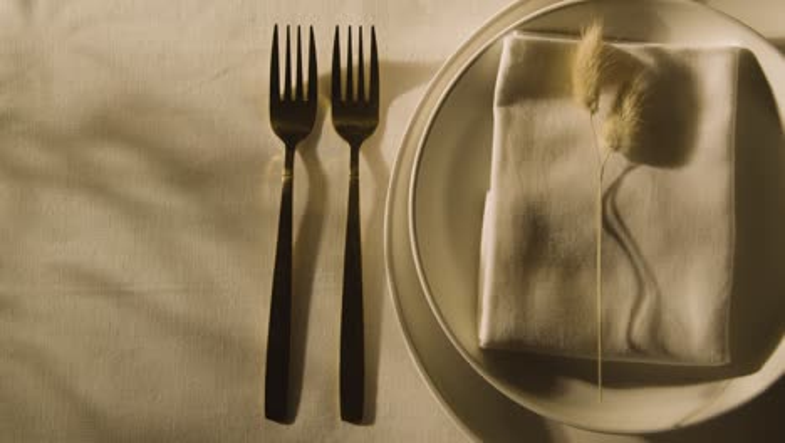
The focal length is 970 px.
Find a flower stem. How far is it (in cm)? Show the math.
Position in the image: (597, 259)
Endpoints: (591, 118), (601, 400)
Size in the image = sqrt((601 - 591)**2 + (400 - 118)**2) = 282 px
True size ~ 13.8 cm
Distance from the camera = focal length * true size / size in the image = 970 * 13.8 / 282 = 47.5 cm
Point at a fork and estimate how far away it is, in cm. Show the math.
Position in the image: (292, 133)
Endpoints: (272, 418), (299, 29)
Size in the image = sqrt((299 - 272)**2 + (418 - 29)**2) = 390 px
True size ~ 20.6 cm
Distance from the camera = focal length * true size / size in the image = 970 * 20.6 / 390 = 51.2 cm
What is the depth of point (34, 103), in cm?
54.8
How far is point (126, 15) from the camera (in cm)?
55.1
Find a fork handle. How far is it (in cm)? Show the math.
Position in the image: (351, 307)
Endpoints: (351, 422), (354, 146)
Size in the image = sqrt((354 - 351)**2 + (422 - 146)**2) = 276 px
True size ~ 14.4 cm
Distance from the camera = focal length * true size / size in the image = 970 * 14.4 / 276 = 50.6 cm
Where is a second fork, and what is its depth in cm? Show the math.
Position in the image: (354, 131)
Endpoints: (351, 420), (361, 27)
Size in the image = sqrt((361 - 351)**2 + (420 - 27)**2) = 393 px
True size ~ 20.7 cm
Distance from the camera = focal length * true size / size in the image = 970 * 20.7 / 393 = 51.1 cm
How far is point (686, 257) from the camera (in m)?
0.468
